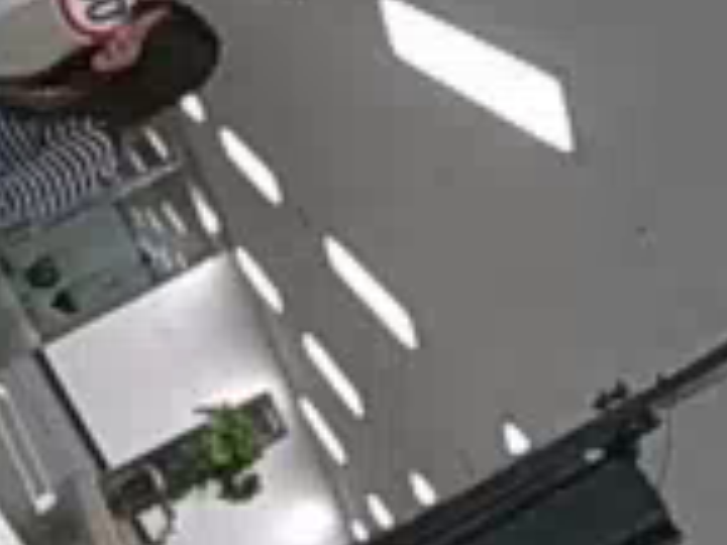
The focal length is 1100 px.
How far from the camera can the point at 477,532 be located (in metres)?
2.006

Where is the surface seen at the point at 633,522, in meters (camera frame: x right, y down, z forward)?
(0.467, 0.443, 2.006)

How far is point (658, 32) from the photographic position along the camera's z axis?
311.6cm

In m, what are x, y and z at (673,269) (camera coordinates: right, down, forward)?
(0.951, -0.005, 3.595)

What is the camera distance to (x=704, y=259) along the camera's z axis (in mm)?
3418

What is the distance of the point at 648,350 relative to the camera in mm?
3985

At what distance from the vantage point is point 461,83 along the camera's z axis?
4.212 metres

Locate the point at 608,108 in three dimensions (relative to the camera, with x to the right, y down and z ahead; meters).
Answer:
(0.730, -0.499, 3.502)

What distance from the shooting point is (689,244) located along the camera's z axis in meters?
3.452

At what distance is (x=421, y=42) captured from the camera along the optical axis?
435.0 centimetres

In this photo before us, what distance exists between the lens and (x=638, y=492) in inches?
80.04

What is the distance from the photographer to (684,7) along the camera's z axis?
2.973m
